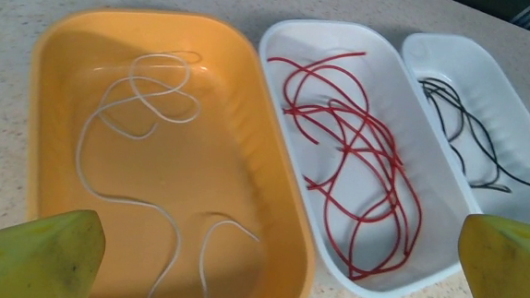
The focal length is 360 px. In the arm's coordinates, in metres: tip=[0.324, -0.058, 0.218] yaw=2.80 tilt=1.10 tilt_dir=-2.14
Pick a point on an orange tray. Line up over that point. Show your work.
Orange tray: at (214, 168)
Spot straight below the gripper: (166, 294)
Offset right in the image ≈ 0.024 m
Offset up in the image ≈ 0.098 m
Image right, in the arm's axes = (cos(yaw), sin(yaw)) = (cos(2.80), sin(2.80)) = (-0.942, 0.335)
Image up, in the arm's axes = (-sin(yaw), cos(yaw)) = (-0.335, -0.942)
Move = offset right × image right + offset up × image up = 0.024 × (-0.942, 0.335) + 0.098 × (-0.335, -0.942) = (-0.055, -0.084) m
Goal = tip + move = (0.324, -0.058) + (-0.055, -0.084) = (0.269, -0.142) m
Distance to move = √((-0.055)² + (-0.084)²) = 0.100 m
Already lined up (within 0.02 m)? 0.100 ≥ 0.02, so no
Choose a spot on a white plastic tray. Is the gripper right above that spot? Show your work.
White plastic tray: at (300, 41)
Spot straight below the gripper: (166, 294)
Offset right in the image ≈ 0.089 m
Offset up in the image ≈ 0.230 m
Image right, in the arm's axes = (cos(yaw), sin(yaw)) = (cos(2.80), sin(2.80)) = (-0.942, 0.335)
Image up, in the arm's axes = (-sin(yaw), cos(yaw)) = (-0.335, -0.942)
Move = offset right × image right + offset up × image up = 0.089 × (-0.942, 0.335) + 0.230 × (-0.335, -0.942) = (-0.161, -0.187) m
Goal = tip + move = (0.324, -0.058) + (-0.161, -0.187) = (0.163, -0.245) m
Distance to move = √((-0.161)² + (-0.187)²) = 0.247 m
Lined up (within 0.02 m)? 0.247 ≥ 0.02, so no
